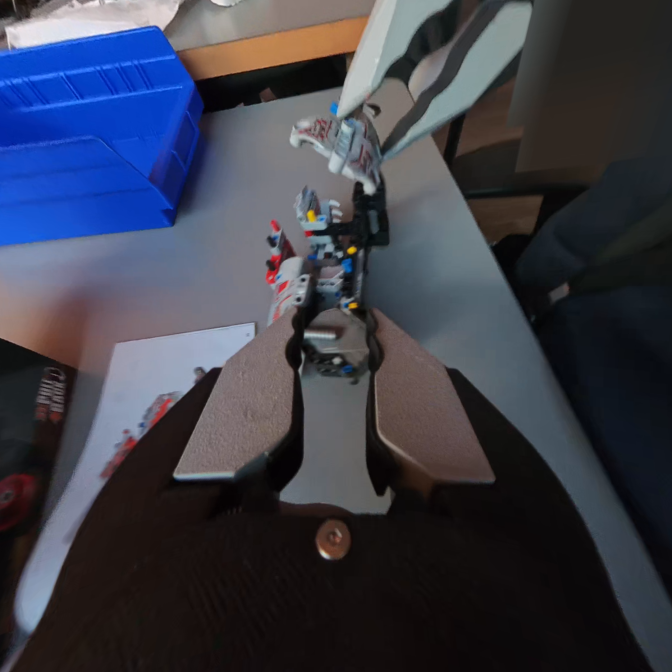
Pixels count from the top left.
I need the depth offset of the grey table @ x=216, y=216 relative to pixel x=415, y=55, please.
About 11 cm

Quick one: depth of the open instruction booklet @ x=170, y=384?
About 23 cm

the depth at pixel x=155, y=145?
About 40 cm

Tell me how far it is between pixel x=82, y=407 and pixel x=155, y=145.
About 36 cm

Figure out the depth difference between pixel x=82, y=407 and the closer pixel x=289, y=302
About 6 cm

hey which is further back, the dark chair @ x=607, y=291 or pixel x=148, y=416
Pixel x=148, y=416

Looking at this photo, is pixel x=286, y=129 farther from the camera than pixel x=250, y=413?
Yes

